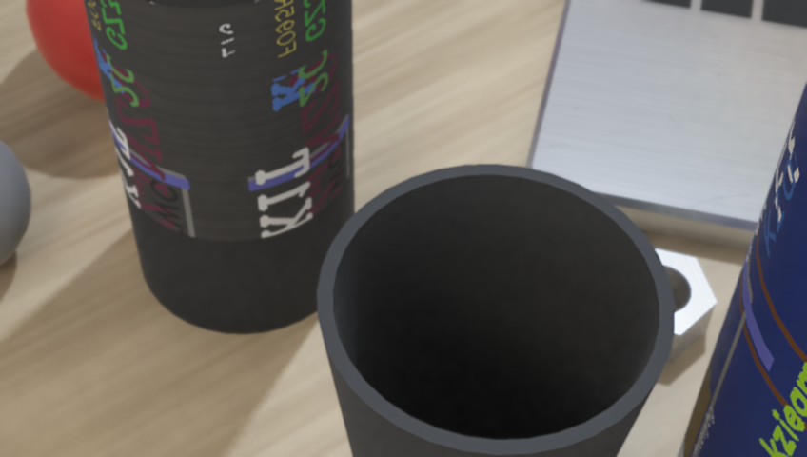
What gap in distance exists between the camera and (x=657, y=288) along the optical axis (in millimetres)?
262

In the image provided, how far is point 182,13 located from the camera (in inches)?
10.85

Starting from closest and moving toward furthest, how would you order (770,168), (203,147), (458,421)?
(203,147)
(458,421)
(770,168)

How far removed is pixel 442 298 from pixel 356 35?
0.156 meters

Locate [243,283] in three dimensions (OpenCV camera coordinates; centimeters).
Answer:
(-4.1, 1.4, 34.6)

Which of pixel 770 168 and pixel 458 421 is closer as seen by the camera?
pixel 458 421

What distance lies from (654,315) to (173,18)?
11.2 cm

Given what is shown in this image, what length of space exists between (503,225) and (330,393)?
87mm

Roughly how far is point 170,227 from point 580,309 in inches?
4.10

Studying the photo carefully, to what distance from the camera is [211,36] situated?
0.920ft

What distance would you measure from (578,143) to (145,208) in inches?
5.06

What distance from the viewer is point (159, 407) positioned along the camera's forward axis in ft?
1.146

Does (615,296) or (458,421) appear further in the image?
(458,421)

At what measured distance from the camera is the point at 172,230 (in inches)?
13.18

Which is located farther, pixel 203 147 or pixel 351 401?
pixel 203 147

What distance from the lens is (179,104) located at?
297mm

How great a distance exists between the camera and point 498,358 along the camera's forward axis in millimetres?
319

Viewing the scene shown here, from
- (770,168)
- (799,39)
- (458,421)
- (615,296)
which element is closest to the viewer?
(615,296)

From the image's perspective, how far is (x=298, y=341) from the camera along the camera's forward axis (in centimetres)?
36.3

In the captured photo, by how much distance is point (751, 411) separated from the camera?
24.9 centimetres

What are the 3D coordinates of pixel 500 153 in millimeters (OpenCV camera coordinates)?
(29, -22, 406)

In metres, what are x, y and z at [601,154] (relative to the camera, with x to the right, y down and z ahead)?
(0.057, -0.021, 0.391)

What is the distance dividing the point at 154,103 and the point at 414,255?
2.61 inches
